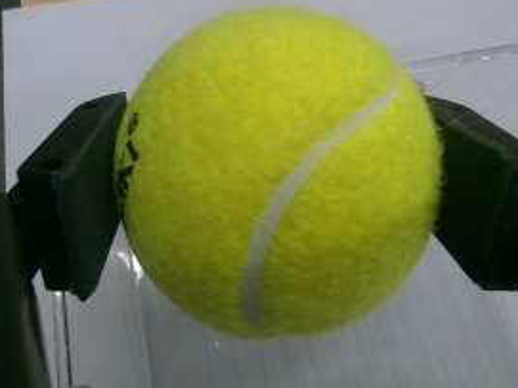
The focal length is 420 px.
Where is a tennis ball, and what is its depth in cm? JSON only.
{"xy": [278, 151], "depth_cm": 5.4}
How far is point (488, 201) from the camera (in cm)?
8.0
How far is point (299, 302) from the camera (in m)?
0.06
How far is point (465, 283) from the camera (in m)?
0.18
